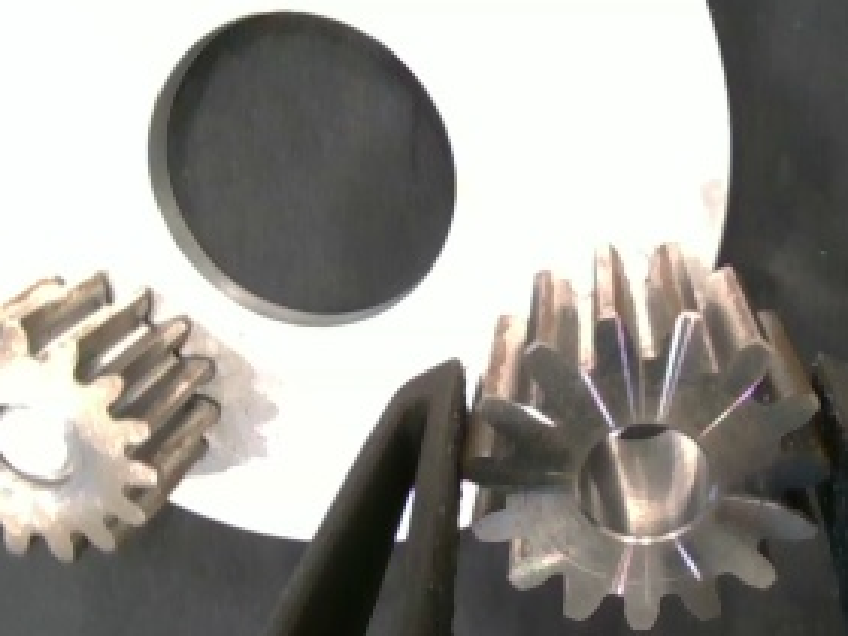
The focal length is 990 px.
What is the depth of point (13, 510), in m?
0.156
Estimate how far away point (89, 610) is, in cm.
20.8
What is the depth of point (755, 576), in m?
0.116
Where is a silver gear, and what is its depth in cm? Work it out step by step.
Pixel: (62, 407)
Edges: (5, 304), (121, 537)
Size in the image = √((121 - 5)² + (537 - 304)²) = 260 px
True size ≈ 4.0 cm
Depth = focal length · true size / size in the image = 990 · 4.0 / 260 = 15.2 cm
